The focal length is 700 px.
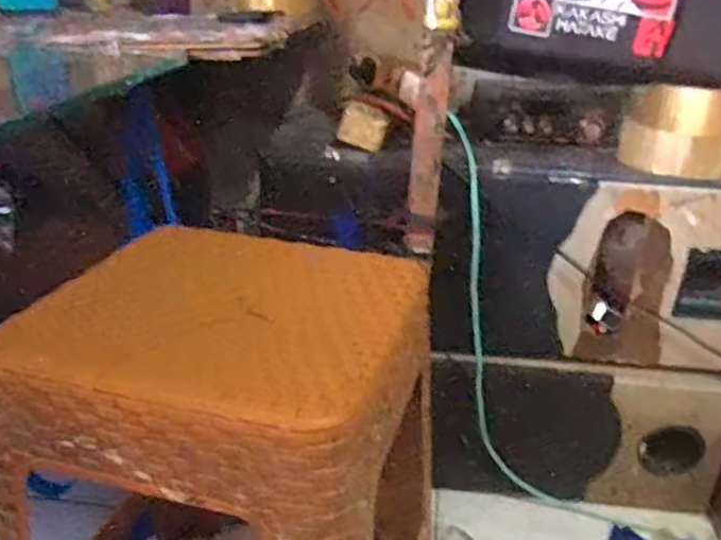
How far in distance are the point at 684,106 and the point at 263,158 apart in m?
0.48

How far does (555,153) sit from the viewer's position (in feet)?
3.10

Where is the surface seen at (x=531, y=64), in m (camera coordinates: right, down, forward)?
(0.196, -0.235, 0.832)

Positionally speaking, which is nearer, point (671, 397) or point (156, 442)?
point (156, 442)

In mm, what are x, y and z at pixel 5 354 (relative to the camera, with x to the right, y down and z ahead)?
(-243, 59, 473)

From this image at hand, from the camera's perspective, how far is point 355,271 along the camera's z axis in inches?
24.63

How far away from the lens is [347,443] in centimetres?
41.7

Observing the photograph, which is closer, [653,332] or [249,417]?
[249,417]

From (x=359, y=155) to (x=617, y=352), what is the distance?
1.404 ft

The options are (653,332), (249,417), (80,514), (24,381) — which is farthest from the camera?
(653,332)

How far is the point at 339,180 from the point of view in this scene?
2.856ft

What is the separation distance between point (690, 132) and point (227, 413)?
0.65 meters

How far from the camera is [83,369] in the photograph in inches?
17.36

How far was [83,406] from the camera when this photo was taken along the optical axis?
447 millimetres

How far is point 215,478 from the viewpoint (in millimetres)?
438

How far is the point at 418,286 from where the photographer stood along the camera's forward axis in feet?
1.98

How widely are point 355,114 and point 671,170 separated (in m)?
0.38

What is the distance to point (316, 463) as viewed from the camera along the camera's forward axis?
1.375 feet

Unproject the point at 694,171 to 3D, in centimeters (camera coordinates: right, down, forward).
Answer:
(38.9, -11.3, 83.6)

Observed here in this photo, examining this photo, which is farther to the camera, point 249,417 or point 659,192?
point 659,192

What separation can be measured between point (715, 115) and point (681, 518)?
56.0cm

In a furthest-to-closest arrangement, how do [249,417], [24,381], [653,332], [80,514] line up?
[653,332], [80,514], [24,381], [249,417]

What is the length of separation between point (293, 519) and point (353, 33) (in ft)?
2.73
